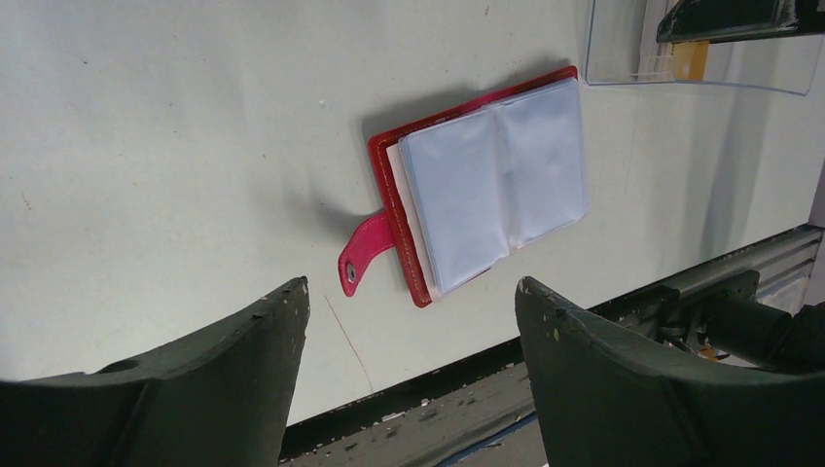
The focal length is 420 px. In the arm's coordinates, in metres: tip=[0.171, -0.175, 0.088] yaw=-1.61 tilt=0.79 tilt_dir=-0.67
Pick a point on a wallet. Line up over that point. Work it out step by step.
Wallet: pixel (480, 167)
Going straight down, the gripper lands at: (330, 235)
Offset right in the image ≈ 0.087 m
Offset up in the image ≈ 0.030 m
Image right, in the arm's axes = (cos(yaw), sin(yaw)) = (cos(-1.61), sin(-1.61)) = (-0.039, -0.999)
Image up, in the arm's axes = (-sin(yaw), cos(yaw)) = (0.999, -0.039)
Move = offset right × image right + offset up × image up = 0.087 × (-0.039, -0.999) + 0.030 × (0.999, -0.039) = (0.027, -0.088) m
Target = tip + move = (0.171, -0.175) + (0.027, -0.088) = (0.198, -0.263) m
Distance to move = √(0.027² + (-0.088)²) = 0.092 m
Already lined up (within 0.02 m)? 0.092 ≥ 0.02, so no
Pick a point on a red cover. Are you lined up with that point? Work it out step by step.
Red cover: pixel (387, 138)
Going straight down, the gripper lands at: (330, 235)
Offset right in the image ≈ 0.029 m
Offset up in the image ≈ 0.048 m
Image right, in the arm's axes = (cos(yaw), sin(yaw)) = (cos(-1.61), sin(-1.61)) = (-0.039, -0.999)
Image up, in the arm's axes = (-sin(yaw), cos(yaw)) = (0.999, -0.039)
Move = offset right × image right + offset up × image up = 0.029 × (-0.039, -0.999) + 0.048 × (0.999, -0.039) = (0.047, -0.031) m
Target = tip + move = (0.171, -0.175) + (0.047, -0.031) = (0.218, -0.206) m
Distance to move = √(0.047² + (-0.031)²) = 0.056 m
Lined up (within 0.02 m)? 0.056 ≥ 0.02, so no
